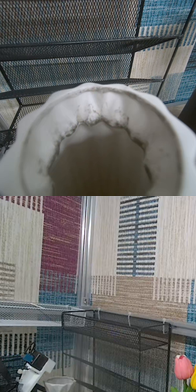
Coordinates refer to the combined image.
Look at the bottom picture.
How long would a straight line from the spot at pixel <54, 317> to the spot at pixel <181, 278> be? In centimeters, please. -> A string stretched from the spot at pixel <54, 317> to the spot at pixel <181, 278> would measure 41.9 cm.
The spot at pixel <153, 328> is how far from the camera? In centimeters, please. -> Relative to the camera, the spot at pixel <153, 328> sits at a depth of 69.9 cm.
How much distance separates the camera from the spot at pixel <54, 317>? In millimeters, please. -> Relative to the camera, the spot at pixel <54, 317> sits at a depth of 888 mm.
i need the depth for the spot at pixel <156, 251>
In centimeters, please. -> From the lens, the spot at pixel <156, 251> is about 75.8 cm away.
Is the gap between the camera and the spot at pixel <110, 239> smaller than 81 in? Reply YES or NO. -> YES
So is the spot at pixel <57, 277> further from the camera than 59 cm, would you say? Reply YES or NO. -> YES
